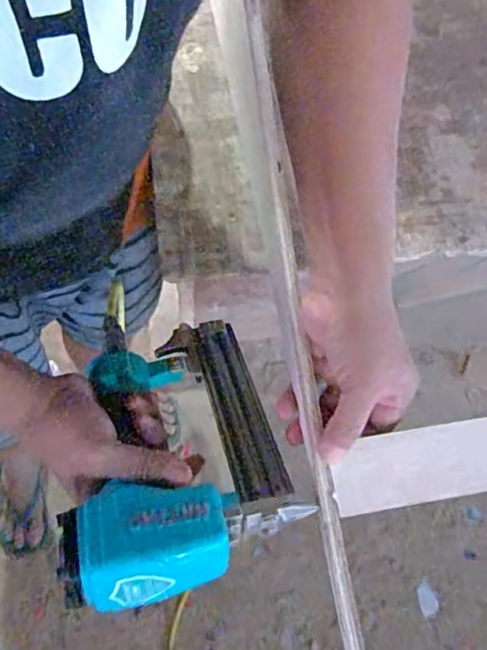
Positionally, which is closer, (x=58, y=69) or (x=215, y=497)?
(x=58, y=69)

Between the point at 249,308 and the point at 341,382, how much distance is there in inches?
12.71

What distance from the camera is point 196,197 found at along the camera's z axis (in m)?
0.514

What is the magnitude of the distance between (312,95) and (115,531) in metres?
0.308

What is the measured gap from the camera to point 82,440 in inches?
15.54

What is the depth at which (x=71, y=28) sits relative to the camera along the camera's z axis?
232 millimetres

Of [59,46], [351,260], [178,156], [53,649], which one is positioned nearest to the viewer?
[59,46]

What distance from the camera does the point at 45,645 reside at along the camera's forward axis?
111.8 centimetres

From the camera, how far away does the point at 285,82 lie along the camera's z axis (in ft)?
1.244

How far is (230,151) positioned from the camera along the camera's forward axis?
1.730 ft

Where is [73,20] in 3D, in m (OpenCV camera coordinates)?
(-0.073, -0.131, 0.229)

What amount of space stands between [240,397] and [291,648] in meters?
0.888

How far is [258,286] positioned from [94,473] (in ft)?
1.099

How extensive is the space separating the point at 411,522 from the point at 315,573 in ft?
0.732

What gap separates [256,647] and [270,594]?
0.094 m

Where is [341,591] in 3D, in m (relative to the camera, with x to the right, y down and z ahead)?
(0.065, 0.177, 0.397)

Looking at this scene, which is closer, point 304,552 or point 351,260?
point 351,260

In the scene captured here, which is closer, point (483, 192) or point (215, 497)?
point (215, 497)

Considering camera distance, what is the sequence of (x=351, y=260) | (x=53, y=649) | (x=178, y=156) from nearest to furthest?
(x=351, y=260)
(x=178, y=156)
(x=53, y=649)

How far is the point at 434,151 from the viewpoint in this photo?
1.822ft

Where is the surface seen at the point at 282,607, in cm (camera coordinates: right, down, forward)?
(7.6, 55.3, 116.9)

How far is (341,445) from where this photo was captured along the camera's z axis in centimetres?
40.9

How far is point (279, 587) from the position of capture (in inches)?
46.23
